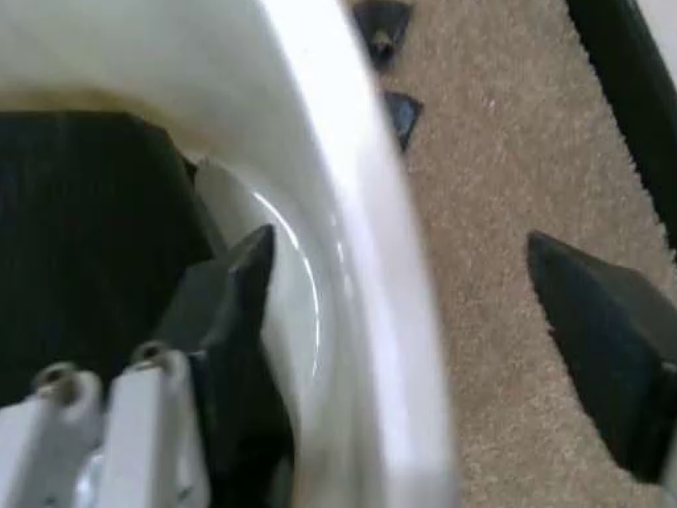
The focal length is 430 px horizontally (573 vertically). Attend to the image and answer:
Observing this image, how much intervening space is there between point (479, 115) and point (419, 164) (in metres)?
0.06

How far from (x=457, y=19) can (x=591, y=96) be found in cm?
11.5

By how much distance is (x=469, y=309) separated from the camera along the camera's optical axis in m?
0.32

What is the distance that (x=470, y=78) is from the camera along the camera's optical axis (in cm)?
33.3

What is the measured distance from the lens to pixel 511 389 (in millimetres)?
319

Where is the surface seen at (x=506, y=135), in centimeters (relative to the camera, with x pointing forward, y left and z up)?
(33.1, -13.1, 7.0)

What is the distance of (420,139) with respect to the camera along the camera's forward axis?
0.33 metres

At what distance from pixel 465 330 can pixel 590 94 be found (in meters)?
0.17

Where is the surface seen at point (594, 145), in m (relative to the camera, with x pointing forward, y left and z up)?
(0.325, -0.199, 0.063)

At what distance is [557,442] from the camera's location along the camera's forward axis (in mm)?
315

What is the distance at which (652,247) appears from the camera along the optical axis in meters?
0.32

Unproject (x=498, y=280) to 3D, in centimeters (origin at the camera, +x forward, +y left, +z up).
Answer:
(32.4, -12.2, -1.5)

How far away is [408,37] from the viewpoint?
0.34 meters

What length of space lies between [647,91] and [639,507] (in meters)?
0.23

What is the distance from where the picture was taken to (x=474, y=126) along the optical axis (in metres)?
0.33

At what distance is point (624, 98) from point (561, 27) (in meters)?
0.06

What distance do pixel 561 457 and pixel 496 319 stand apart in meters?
0.09

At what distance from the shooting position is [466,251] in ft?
1.07
